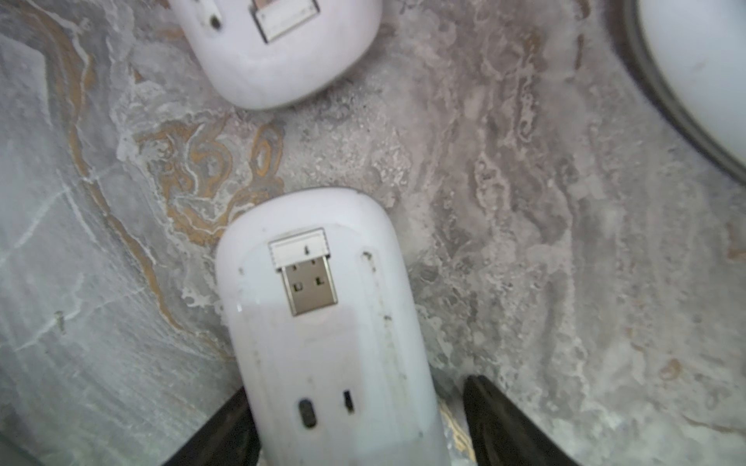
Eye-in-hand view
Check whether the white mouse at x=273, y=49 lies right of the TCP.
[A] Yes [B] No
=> B
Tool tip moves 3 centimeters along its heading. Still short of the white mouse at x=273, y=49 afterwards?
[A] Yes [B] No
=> B
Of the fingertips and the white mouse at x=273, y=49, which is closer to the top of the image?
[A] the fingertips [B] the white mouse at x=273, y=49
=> B
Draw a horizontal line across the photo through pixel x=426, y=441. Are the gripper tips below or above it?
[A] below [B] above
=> B
